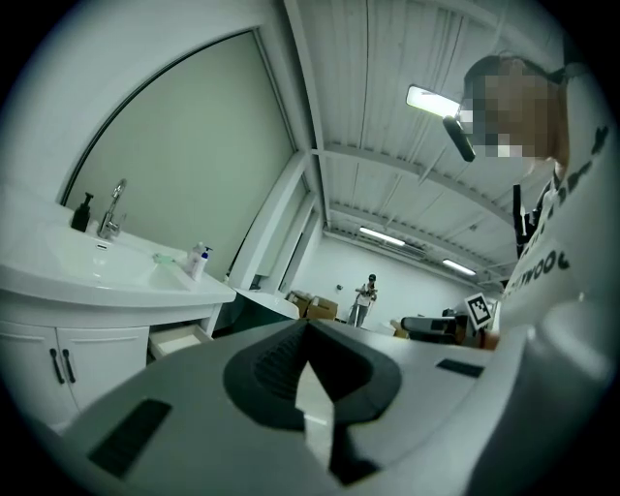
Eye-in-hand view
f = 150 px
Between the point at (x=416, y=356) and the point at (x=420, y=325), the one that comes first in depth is the point at (x=416, y=356).
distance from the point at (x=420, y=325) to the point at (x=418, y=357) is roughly twenty-five centimetres
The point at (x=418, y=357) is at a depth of five centimetres.
